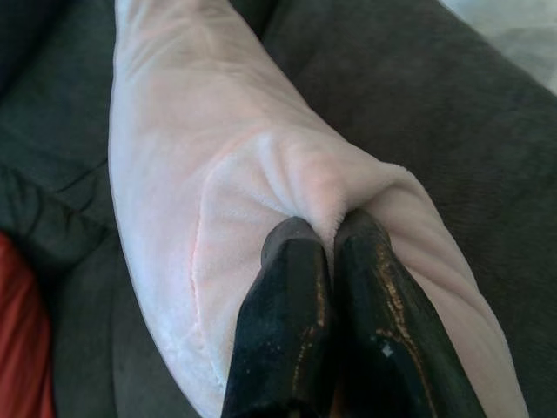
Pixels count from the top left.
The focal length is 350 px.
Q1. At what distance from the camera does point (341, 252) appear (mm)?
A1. 74 mm

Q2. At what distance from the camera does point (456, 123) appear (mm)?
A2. 275 mm

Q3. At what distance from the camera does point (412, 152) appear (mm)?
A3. 291 mm

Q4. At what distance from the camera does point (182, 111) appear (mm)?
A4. 178 mm

